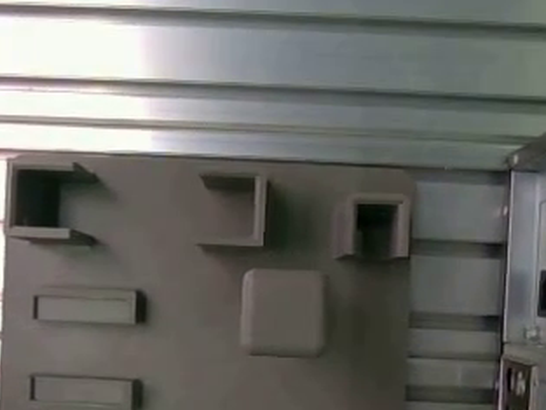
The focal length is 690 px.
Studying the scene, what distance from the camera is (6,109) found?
388mm

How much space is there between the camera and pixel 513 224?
0.37 m

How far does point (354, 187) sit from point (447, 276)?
0.07 m

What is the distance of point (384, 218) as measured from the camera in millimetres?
355

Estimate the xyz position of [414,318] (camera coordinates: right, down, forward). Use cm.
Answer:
(7.7, 6.2, 37.3)

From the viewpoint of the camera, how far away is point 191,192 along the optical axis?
374mm

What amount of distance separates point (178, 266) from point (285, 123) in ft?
0.32

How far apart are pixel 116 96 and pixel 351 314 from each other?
0.17 meters

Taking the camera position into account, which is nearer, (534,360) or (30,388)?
(534,360)

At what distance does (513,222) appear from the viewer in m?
0.37

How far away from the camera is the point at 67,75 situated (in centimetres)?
39.0

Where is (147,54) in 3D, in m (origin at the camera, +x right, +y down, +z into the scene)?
(-0.069, -0.081, 0.391)

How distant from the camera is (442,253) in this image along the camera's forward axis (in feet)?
1.24

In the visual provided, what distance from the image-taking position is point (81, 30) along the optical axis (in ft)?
1.29

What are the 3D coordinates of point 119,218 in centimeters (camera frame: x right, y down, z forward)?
(-8.2, 0.8, 37.2)

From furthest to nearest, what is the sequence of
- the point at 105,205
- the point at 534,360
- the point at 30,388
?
the point at 105,205, the point at 30,388, the point at 534,360

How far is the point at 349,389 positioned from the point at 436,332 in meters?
0.06

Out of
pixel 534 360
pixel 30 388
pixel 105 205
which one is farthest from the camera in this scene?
pixel 105 205

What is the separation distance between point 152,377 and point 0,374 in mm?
82

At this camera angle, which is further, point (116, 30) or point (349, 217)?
point (116, 30)

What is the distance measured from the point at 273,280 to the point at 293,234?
5.61 inches

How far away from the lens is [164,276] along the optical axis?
1.204 ft

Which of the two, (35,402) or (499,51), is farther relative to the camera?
(499,51)
